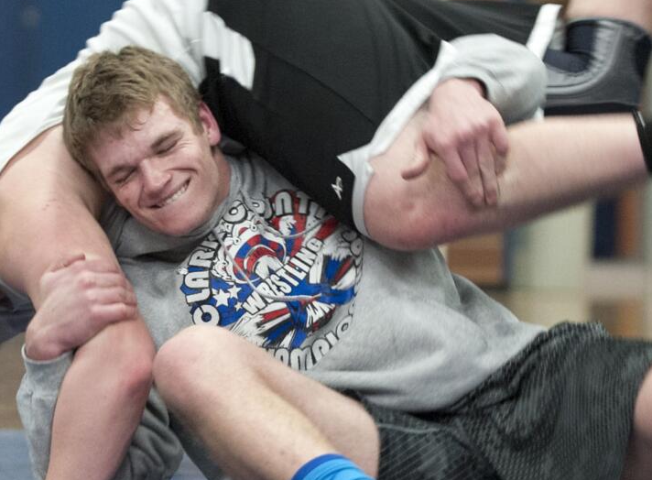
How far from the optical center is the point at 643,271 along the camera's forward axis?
62.5 feet

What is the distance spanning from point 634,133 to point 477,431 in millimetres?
464

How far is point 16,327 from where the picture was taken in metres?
4.69

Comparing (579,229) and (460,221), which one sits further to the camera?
(579,229)

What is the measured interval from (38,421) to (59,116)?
0.61m

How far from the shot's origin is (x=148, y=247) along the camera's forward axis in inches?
175

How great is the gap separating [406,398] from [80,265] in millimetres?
495

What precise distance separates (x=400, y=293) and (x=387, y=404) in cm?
18

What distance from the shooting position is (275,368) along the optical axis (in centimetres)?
393

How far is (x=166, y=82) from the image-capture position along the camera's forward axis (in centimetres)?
428

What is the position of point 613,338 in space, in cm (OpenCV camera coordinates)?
(40, 14, 416)

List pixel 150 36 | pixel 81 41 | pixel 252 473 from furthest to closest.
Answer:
pixel 81 41
pixel 150 36
pixel 252 473

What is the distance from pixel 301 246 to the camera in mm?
4356

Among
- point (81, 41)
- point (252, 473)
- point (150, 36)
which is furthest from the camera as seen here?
point (81, 41)

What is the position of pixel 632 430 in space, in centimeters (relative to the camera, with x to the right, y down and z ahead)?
(40, 25, 391)

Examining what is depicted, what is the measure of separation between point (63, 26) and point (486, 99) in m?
13.0

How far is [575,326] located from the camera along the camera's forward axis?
4.21m

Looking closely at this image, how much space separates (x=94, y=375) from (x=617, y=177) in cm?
76

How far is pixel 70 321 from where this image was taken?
4.00 metres

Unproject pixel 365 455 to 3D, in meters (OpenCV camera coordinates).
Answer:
(0.05, 0.29, 4.05)

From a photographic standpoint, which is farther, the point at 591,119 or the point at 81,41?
the point at 81,41

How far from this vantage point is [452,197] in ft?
13.7

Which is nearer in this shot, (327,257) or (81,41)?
(327,257)
